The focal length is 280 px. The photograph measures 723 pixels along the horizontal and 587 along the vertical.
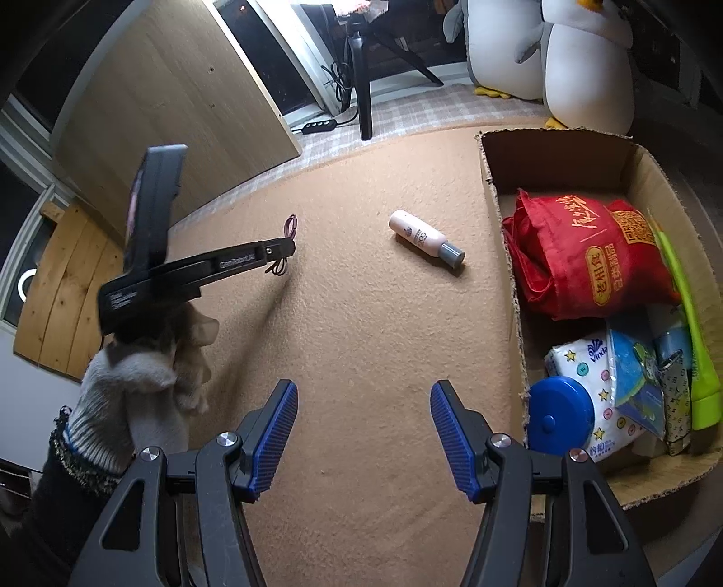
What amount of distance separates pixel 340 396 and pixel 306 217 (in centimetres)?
20.8

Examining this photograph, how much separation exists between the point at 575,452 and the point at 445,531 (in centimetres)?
13.5

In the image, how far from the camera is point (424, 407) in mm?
186

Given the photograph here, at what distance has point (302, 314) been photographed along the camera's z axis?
0.258m

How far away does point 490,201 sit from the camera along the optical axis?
181 millimetres

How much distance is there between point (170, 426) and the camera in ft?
0.498

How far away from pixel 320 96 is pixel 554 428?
540mm

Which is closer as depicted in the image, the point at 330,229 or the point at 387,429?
the point at 387,429

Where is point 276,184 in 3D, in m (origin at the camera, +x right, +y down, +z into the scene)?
(-0.128, -0.192, 0.370)

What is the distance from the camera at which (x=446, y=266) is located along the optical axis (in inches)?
8.66

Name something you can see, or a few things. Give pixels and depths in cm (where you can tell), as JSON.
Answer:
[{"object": "tissue pack", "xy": [607, 425]}, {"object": "red bag", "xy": [588, 257], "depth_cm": 11.8}, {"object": "grey cap", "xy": [452, 255], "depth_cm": 20.6}, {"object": "cardboard box", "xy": [493, 180]}, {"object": "blue round lid", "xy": [561, 411], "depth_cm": 11.4}]

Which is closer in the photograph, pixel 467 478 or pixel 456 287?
pixel 467 478

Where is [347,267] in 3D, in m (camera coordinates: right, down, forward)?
(-0.014, -0.044, 0.258)

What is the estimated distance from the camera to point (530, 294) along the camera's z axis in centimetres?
14.6

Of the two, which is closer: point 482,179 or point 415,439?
point 415,439

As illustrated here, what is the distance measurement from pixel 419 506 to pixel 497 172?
0.276 m

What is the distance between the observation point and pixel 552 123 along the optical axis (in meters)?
0.221

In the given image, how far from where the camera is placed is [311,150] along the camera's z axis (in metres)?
0.381
